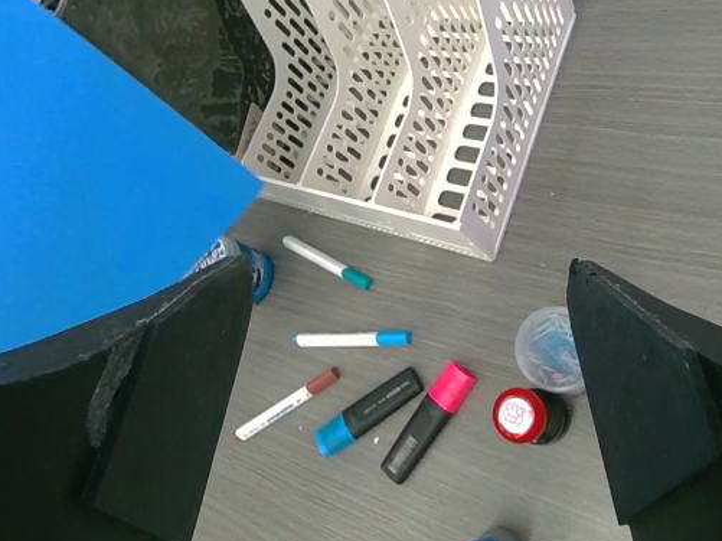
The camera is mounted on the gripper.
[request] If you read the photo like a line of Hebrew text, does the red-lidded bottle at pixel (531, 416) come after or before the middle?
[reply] before
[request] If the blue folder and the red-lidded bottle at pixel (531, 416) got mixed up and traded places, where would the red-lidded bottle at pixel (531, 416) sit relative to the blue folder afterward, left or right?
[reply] left
